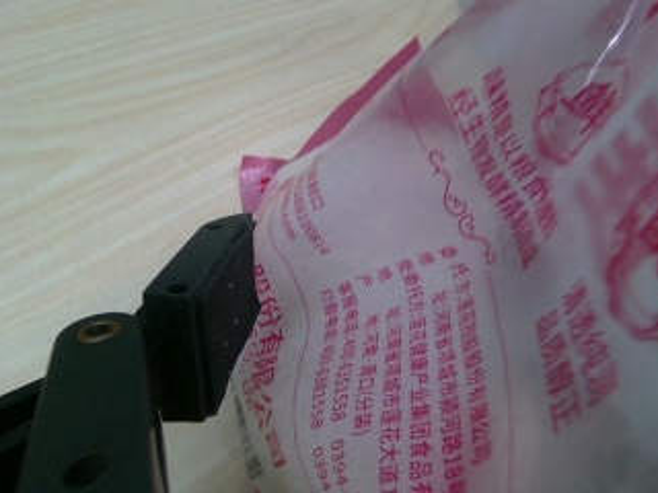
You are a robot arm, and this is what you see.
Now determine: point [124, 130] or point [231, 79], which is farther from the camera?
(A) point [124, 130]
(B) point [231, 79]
(B)
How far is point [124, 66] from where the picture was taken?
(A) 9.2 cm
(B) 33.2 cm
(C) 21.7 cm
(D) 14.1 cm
(C)
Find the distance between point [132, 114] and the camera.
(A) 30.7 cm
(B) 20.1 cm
(B)
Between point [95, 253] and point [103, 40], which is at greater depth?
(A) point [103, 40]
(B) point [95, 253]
(A)
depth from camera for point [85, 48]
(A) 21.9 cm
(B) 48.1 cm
(A)
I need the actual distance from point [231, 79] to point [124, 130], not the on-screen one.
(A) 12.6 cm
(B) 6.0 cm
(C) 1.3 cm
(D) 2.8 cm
(B)
